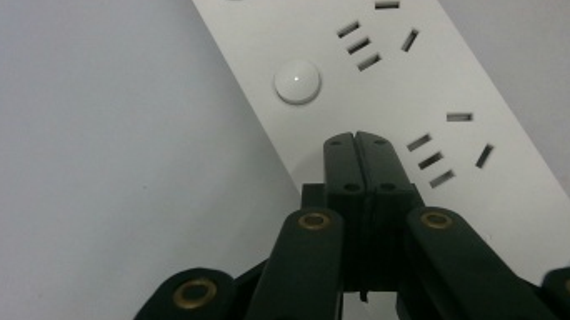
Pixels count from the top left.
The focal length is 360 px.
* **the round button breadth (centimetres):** 1.4
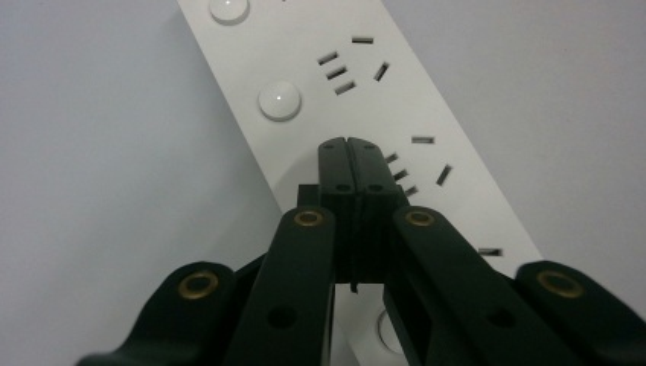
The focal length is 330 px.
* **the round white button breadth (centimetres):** 1.5
